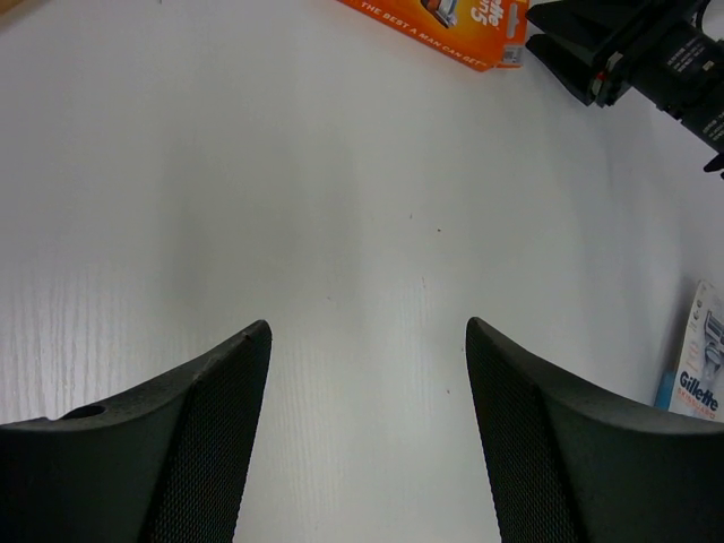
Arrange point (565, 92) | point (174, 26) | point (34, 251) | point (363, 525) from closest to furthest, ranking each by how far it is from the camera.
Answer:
point (34, 251) → point (174, 26) → point (363, 525) → point (565, 92)

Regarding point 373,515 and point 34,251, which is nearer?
point 34,251

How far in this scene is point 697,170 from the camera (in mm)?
563

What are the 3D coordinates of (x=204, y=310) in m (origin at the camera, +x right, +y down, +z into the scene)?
(-0.109, 0.025, 0.295)

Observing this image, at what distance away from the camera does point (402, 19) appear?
1.162ft

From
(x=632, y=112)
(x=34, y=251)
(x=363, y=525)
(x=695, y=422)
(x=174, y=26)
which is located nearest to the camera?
(x=695, y=422)

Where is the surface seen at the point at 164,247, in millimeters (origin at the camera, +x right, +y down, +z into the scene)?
(-132, -17, 286)

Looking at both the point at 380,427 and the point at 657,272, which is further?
the point at 657,272

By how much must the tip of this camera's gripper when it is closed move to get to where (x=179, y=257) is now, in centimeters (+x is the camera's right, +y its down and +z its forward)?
(-12.2, -2.9, 14.0)

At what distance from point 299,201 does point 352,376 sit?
13.8 centimetres

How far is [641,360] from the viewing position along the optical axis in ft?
1.63

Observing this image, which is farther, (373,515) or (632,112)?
(632,112)

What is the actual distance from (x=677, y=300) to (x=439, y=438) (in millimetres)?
367

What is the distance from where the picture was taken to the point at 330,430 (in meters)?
0.33

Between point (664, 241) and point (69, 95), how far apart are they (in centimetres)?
60.0

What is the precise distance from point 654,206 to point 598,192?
0.328ft

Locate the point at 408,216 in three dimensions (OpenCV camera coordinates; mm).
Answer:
(34, -47, 368)

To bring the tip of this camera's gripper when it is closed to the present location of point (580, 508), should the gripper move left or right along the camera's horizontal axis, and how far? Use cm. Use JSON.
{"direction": "right", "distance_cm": 3.5}

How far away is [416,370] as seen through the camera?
1.200 feet

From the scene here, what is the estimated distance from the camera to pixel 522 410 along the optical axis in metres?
0.09

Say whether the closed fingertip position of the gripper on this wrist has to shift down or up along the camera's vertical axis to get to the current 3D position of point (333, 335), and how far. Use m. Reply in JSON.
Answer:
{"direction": "down", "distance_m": 0.028}

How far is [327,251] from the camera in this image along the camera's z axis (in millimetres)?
335

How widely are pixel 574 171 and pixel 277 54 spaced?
12.48 inches

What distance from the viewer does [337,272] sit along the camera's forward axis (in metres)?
0.34

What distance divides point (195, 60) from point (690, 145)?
23.21 inches

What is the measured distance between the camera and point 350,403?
33.9cm

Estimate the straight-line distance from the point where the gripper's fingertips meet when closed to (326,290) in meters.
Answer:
0.19
